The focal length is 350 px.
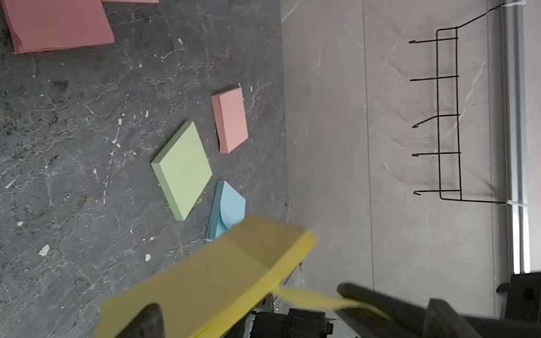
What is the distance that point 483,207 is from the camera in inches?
28.42

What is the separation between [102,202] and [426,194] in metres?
0.663

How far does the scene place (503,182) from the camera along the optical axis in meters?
0.698

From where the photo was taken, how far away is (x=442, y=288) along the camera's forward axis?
0.783m

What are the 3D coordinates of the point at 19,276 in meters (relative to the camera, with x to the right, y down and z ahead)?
(-0.163, 0.064, 0.250)

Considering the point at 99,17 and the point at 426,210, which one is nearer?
the point at 99,17

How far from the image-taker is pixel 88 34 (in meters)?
0.276

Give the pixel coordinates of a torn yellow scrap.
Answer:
[311, 296]

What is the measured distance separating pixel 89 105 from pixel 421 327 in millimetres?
280

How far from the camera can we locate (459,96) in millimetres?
701

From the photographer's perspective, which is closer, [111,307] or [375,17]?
[111,307]

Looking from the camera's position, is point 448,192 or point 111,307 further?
point 448,192

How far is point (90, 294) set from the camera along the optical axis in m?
0.304

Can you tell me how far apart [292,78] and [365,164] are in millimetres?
260

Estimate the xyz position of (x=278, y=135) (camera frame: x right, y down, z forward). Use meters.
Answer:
(0.018, -0.069, 0.733)

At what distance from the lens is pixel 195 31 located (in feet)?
1.424

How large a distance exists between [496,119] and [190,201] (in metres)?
0.632

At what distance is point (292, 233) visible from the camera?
13.9cm
